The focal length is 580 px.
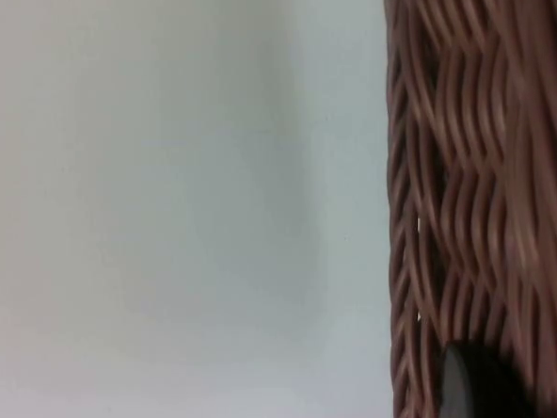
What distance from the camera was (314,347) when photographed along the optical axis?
1.243 feet

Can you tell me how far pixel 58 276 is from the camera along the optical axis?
0.312 meters

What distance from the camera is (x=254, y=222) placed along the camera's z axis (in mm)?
363

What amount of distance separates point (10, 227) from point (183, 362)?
0.400 feet

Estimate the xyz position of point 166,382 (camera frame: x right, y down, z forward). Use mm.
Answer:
(-65, 101, 336)

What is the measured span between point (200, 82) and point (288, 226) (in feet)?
0.344

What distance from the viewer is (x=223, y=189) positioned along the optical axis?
0.354 meters

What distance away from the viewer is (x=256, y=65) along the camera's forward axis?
0.366 metres

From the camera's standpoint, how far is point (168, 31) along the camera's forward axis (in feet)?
1.124

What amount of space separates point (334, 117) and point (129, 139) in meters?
0.138

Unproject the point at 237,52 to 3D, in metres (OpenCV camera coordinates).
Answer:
(-0.025, -0.097, 0.361)

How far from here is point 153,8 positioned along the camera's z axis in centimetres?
33.9

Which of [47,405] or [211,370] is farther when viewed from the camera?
[211,370]

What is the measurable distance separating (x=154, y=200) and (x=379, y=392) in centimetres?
20.4

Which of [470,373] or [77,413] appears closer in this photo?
[470,373]

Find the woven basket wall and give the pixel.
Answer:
(484, 174)

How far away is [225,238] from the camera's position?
0.354m

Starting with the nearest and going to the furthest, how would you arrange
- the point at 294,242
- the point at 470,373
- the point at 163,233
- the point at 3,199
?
1. the point at 470,373
2. the point at 3,199
3. the point at 163,233
4. the point at 294,242
